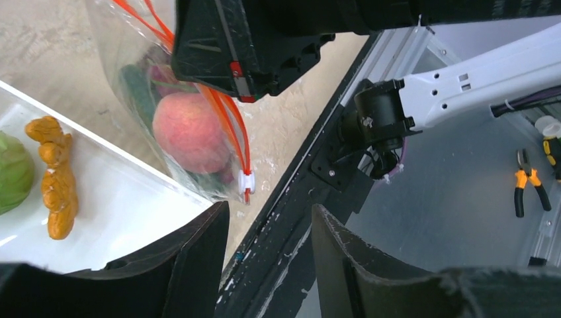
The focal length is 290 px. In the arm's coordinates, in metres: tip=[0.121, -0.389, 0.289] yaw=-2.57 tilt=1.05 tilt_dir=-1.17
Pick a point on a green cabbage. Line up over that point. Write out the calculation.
Green cabbage: at (16, 161)
Spot straight below the gripper: (222, 210)
Offset right in the picture ≈ -0.218 m
Offset up in the picture ≈ 0.047 m
Picture right, in the arm's axes = (cos(yaw), sin(yaw)) = (cos(-2.57), sin(-2.57)) = (-0.841, -0.541)
Picture up, in the arm's axes = (-sin(yaw), cos(yaw)) = (0.541, -0.841)
Move = offset right · picture right + offset up · picture up = -0.218 · (-0.841, -0.541) + 0.047 · (0.541, -0.841) = (0.209, 0.078) m
New position = tip + move = (0.121, -0.389) + (0.209, 0.078) = (0.330, -0.311) m
Length of the move = √(0.209² + 0.078²) = 0.223 m
Lined up before the move (within 0.02 m)? 0.223 ≥ 0.02, so no
